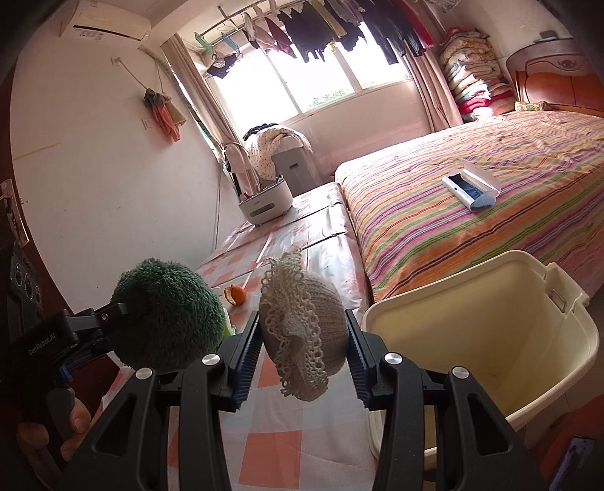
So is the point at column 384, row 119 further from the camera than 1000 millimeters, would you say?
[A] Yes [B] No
A

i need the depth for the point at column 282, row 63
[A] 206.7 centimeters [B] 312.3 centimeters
A

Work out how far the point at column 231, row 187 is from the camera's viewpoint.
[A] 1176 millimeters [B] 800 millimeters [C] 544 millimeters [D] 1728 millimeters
D

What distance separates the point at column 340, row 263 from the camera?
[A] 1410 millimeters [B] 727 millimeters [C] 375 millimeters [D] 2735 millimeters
C

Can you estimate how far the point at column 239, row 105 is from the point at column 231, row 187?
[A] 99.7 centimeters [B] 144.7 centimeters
B

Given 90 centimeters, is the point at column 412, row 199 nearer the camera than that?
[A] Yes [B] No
A

